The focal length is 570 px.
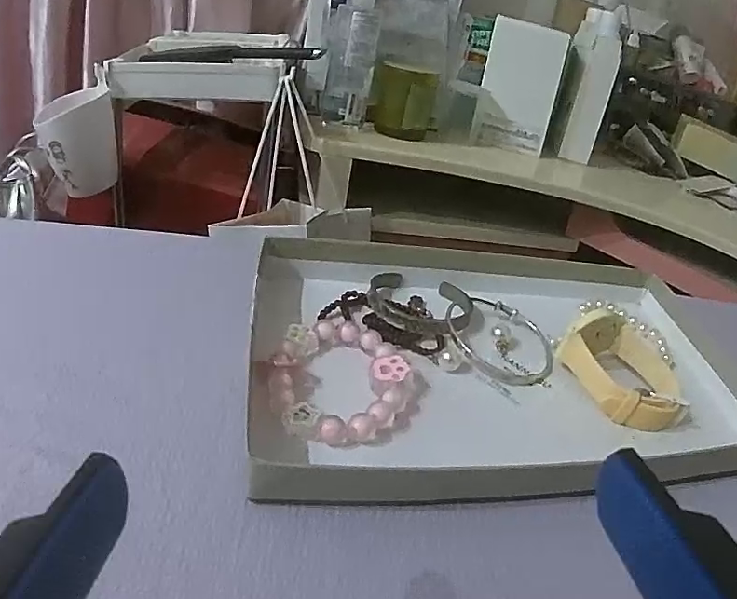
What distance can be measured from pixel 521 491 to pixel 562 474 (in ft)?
0.064

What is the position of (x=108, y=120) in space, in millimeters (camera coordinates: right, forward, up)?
(-287, 566, 198)

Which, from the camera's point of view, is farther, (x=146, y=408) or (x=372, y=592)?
(x=146, y=408)

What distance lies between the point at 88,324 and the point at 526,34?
668 mm

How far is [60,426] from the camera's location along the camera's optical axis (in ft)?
0.763

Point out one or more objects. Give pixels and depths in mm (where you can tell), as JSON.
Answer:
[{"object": "yellow watch", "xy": [623, 369]}, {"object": "cluttered beige desk", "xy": [553, 170], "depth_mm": 747}, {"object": "shallow grey-rimmed tray", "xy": [460, 485], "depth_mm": 226}, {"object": "pink bead bracelet", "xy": [358, 387]}, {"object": "dark bead bracelet", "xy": [372, 321]}]

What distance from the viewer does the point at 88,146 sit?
1.815 ft

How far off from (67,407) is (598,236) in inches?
27.93

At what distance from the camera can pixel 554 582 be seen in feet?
0.667

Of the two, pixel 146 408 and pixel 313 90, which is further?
pixel 313 90

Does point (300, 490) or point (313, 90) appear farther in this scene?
point (313, 90)

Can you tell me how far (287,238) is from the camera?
36.2 centimetres

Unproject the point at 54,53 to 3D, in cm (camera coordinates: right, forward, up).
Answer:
(-54.5, 82.2, 42.8)

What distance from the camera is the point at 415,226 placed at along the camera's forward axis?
74.7 centimetres

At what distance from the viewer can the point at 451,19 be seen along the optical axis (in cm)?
70.8

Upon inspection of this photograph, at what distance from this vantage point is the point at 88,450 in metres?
0.226

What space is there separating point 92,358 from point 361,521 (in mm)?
164

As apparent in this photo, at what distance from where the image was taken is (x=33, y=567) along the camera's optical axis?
0.068 m
